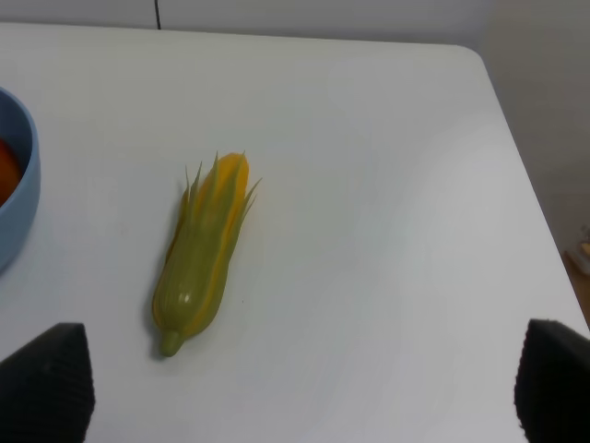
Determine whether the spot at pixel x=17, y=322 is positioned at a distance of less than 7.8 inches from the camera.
No.
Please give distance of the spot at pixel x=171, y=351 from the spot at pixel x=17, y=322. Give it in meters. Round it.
Around 0.13 meters.
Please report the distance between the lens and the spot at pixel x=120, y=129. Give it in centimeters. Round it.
Around 57 centimeters.
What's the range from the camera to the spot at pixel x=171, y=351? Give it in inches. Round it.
Around 15 inches.
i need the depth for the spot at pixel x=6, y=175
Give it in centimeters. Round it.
Around 44 centimeters.
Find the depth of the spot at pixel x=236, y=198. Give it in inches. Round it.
Around 19 inches.
